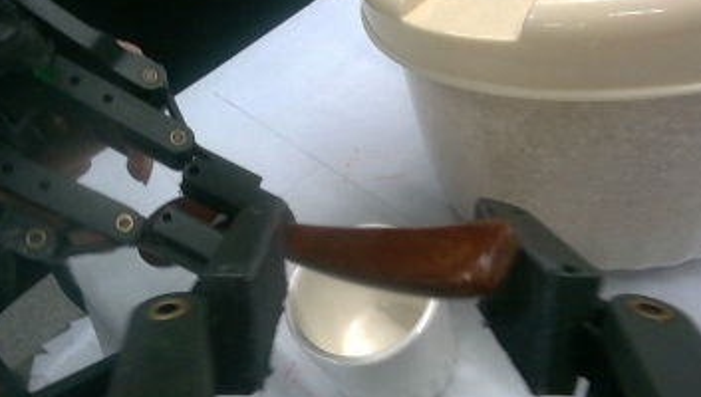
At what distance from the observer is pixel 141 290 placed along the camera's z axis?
299 mm

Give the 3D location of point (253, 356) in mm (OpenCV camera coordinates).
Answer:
(-17, 27, 72)

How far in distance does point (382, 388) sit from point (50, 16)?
0.561 ft

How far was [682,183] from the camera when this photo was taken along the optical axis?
0.144 m

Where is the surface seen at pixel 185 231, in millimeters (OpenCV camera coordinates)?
(-51, 10, 130)

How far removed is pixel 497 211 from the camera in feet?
0.319

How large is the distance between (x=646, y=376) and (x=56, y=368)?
4.068ft

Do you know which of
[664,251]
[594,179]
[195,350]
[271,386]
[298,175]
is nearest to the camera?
[195,350]

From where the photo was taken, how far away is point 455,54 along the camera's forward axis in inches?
5.13

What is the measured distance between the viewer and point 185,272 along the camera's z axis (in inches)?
11.80

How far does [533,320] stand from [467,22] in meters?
0.088

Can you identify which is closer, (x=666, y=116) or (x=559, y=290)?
(x=559, y=290)

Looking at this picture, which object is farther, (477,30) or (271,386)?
(271,386)

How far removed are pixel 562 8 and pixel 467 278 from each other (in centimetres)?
7.7

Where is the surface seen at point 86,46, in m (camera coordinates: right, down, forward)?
(-0.085, -0.049, 0.137)

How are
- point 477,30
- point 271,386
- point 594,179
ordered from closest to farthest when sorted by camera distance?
point 477,30 < point 594,179 < point 271,386

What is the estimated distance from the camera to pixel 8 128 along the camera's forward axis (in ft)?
0.426

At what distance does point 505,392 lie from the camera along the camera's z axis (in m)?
0.191

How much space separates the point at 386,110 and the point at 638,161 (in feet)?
0.769

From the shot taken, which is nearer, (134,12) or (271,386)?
(271,386)

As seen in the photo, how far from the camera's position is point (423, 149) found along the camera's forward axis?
1.028ft

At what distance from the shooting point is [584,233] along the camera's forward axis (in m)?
0.175

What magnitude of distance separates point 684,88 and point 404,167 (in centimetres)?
20.4
